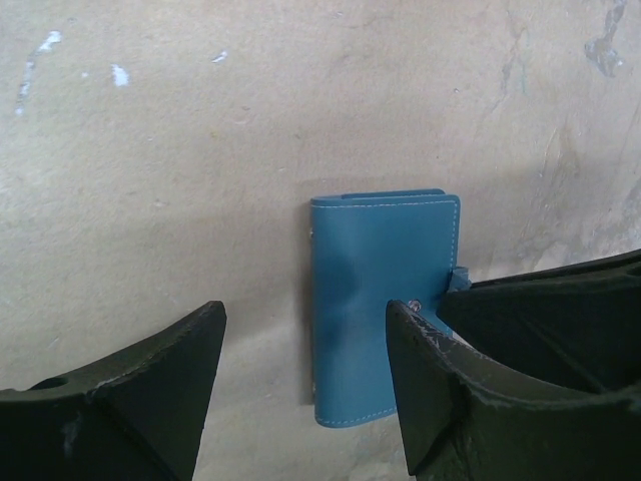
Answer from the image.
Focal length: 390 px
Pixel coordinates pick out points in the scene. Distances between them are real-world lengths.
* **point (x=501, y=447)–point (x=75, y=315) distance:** 5.8 inches
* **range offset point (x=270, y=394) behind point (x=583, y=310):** 2.1 inches
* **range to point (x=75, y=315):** 5.6 inches
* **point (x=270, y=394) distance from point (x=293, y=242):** 2.9 inches
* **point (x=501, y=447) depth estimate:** 2.2 inches
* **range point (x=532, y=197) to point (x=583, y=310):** 4.7 inches
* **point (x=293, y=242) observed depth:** 6.9 inches
